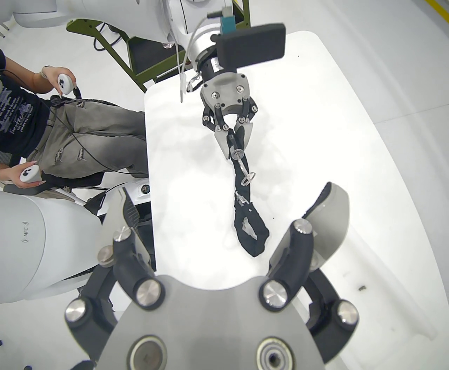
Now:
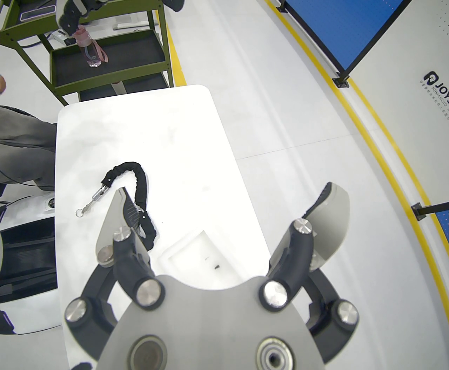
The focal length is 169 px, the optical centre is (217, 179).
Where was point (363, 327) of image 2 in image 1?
out of view
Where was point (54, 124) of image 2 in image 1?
[141, 112]
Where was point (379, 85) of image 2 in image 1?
out of view
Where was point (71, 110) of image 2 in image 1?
[155, 90]
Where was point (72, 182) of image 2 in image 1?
[165, 168]
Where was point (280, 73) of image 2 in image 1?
[379, 15]
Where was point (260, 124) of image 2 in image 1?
[361, 85]
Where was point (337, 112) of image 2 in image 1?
out of view
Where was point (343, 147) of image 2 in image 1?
out of view
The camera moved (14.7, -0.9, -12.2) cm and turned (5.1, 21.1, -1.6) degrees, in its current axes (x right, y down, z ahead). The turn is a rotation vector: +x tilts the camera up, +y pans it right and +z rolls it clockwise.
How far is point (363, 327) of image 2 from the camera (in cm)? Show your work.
In image 1: out of view, so can't triangulate
Estimated depth ≈ 98.8 cm
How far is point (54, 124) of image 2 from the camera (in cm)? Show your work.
In image 1: (141, 112)
Lens distortion: too large to triangulate
Estimated depth ≈ 75.2 cm
